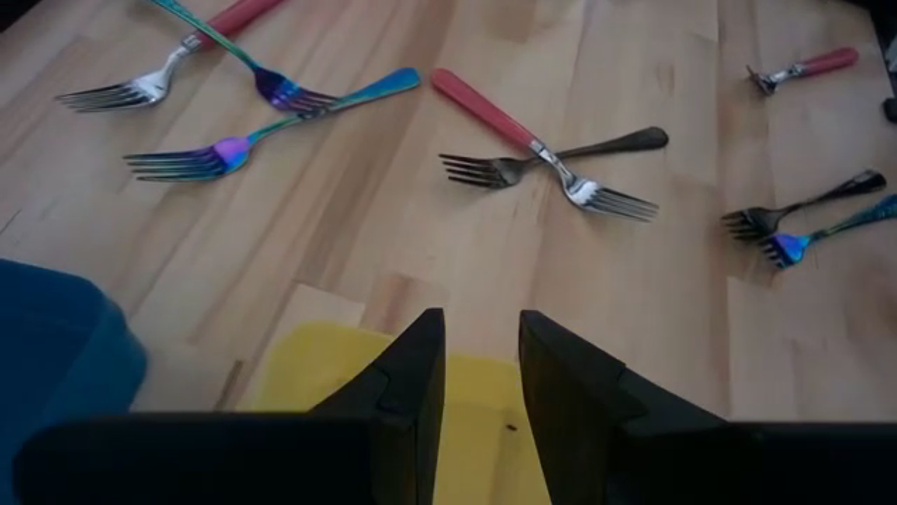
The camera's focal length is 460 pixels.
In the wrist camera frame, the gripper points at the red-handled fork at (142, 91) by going up.
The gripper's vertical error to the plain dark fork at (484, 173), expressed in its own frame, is 0.1 cm up.
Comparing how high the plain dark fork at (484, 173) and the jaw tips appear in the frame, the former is higher.
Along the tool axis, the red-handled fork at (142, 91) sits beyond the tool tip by 22.2 cm.
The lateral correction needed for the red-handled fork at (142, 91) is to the left.
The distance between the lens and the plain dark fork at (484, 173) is 32.2 cm.
